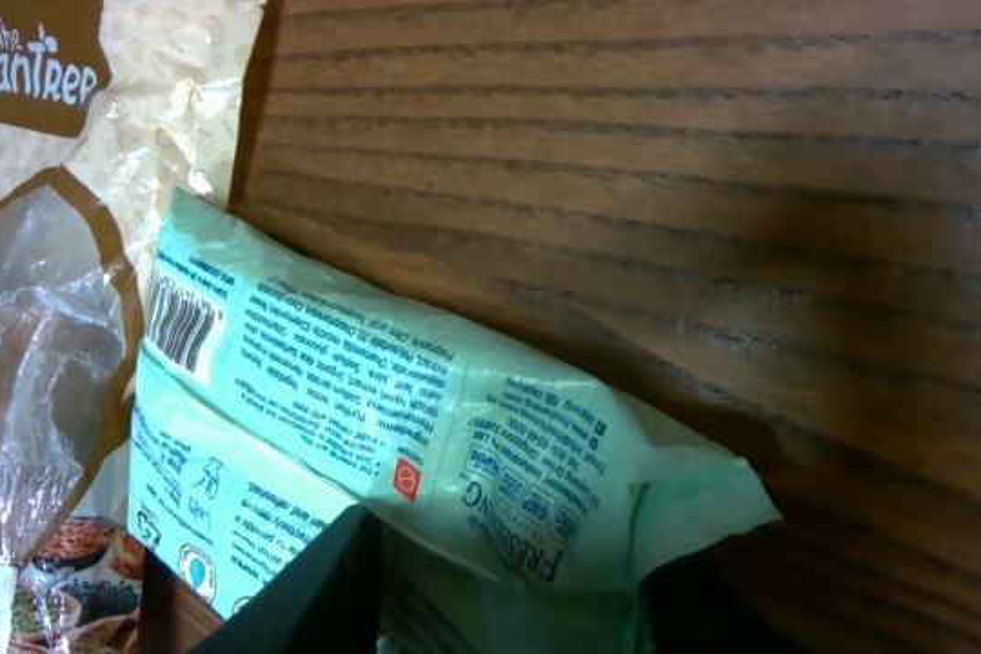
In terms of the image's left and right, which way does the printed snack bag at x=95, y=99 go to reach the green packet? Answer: right
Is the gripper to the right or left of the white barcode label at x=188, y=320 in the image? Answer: right
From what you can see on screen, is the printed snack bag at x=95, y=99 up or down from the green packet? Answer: up
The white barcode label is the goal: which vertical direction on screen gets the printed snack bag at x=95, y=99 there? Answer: down
